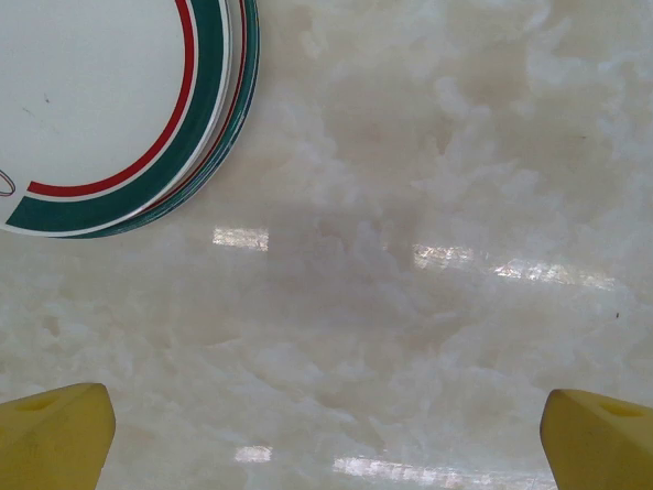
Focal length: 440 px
Question: Find the real distance, not the image one, between point column 29, row 362 and point column 156, row 416. Reply in plain English.
Answer: That's roughly 86 millimeters.

Question: Tell me whether point column 29, row 9 is closer to the camera than point column 29, row 362.
Answer: yes

Question: How far from the camera would you say point column 156, row 416 is? Reply in plain English.
Answer: Its depth is about 265 millimeters.

Question: Please compute the straight-line distance between point column 7, row 344 and point column 53, row 54. Reply in plain English.
Answer: Best guess: 175 millimeters.

Question: From this vantage point, how far off is point column 431, row 338? Reply in plain English.
Answer: 252 millimeters from the camera.

